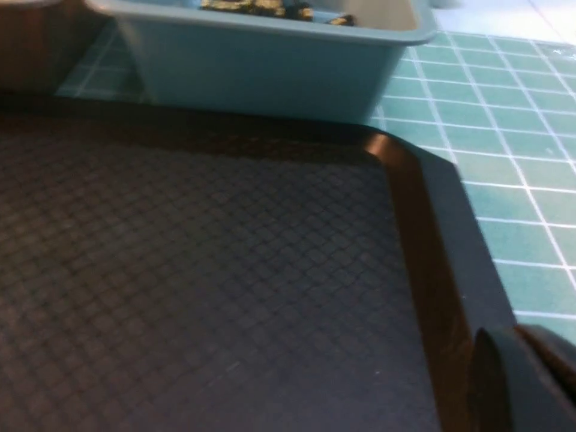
Next: the surface at (x=462, y=359) or the surface at (x=52, y=280), which is closer to the camera? The surface at (x=462, y=359) is closest.
Next: the surface at (x=515, y=153) or the surface at (x=435, y=332), which is closer to the camera? The surface at (x=435, y=332) is closest.
Next: the surface at (x=158, y=95) or the surface at (x=234, y=239), which is closer to the camera? The surface at (x=234, y=239) is closest.
From this vantage point, how far off is the surface at (x=119, y=20) in millimeters? 359 millimetres.
Between the surface at (x=234, y=239) and the surface at (x=158, y=95), how far is it in millimeters? 150 millimetres or so.
Kindly provide the distance between the surface at (x=52, y=280) and the surface at (x=435, y=332). Give it in millimeters. Close to 200 millimetres.
